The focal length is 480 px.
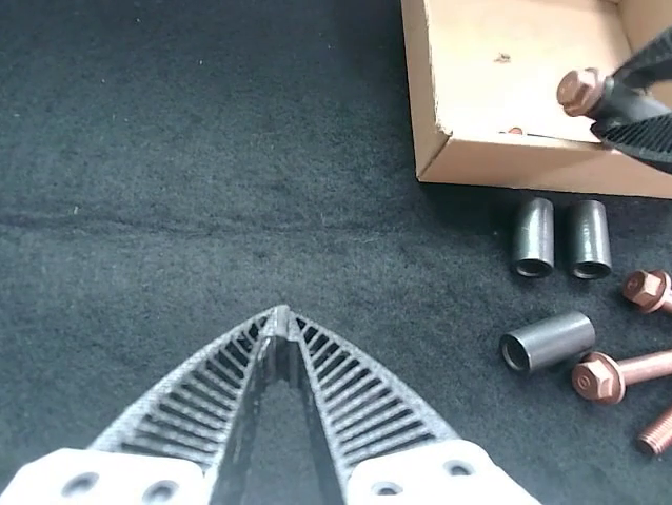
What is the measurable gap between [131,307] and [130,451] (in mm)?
103

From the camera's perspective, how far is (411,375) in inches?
7.36

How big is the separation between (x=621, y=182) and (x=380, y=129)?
123 mm

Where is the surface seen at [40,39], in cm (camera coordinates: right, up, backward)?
(-14.1, 10.2, -22.5)

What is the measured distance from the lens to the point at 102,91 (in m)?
0.218

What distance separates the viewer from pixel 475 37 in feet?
0.930

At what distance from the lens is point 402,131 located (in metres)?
0.250

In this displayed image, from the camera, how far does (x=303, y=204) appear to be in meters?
0.211

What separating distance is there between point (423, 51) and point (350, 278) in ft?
0.410

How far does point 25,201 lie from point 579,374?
23.3 centimetres

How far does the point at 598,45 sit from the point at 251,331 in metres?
0.296

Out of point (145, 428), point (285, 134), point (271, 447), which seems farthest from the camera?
point (285, 134)

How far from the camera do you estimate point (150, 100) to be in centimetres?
22.1

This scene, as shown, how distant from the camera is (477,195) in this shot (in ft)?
0.786

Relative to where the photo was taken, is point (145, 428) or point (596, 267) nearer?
point (145, 428)

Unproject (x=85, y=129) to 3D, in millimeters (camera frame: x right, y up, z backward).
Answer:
(-109, 54, -206)

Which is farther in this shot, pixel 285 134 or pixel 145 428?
pixel 285 134

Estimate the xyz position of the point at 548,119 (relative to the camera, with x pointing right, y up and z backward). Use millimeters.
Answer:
(116, 73, -265)

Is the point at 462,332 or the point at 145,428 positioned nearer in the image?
the point at 145,428

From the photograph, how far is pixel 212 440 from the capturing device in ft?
0.281

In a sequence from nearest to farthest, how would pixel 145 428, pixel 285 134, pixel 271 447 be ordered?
pixel 145 428, pixel 271 447, pixel 285 134

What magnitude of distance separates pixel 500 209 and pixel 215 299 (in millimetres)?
145

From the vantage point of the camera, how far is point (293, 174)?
0.217m
